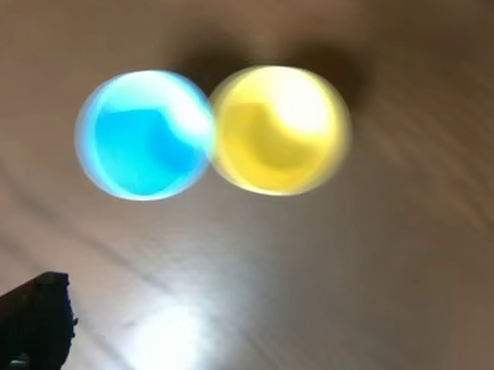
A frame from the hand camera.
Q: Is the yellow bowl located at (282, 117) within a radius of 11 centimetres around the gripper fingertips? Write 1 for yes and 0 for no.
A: 0
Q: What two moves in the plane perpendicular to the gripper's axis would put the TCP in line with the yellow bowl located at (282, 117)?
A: right 0.1 centimetres, down 7.3 centimetres
